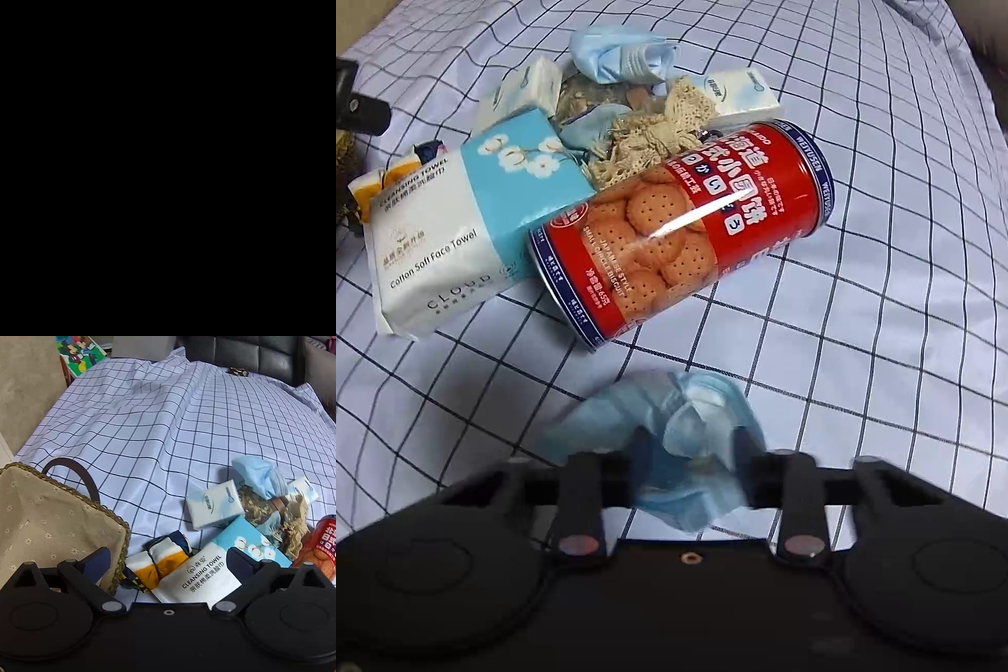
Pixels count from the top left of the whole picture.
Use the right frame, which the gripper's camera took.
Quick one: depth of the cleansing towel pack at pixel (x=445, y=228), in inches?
The depth is 7.0 inches.
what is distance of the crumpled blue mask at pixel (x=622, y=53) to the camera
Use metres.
0.211 metres or so.
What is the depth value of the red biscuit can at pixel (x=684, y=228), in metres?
Estimated at 0.167 metres.
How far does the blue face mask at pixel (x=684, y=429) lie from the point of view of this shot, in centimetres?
Close to 13.2 centimetres.
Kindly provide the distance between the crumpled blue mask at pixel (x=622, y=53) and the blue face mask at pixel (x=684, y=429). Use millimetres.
approx 241 millimetres
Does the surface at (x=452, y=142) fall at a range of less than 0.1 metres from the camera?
No.
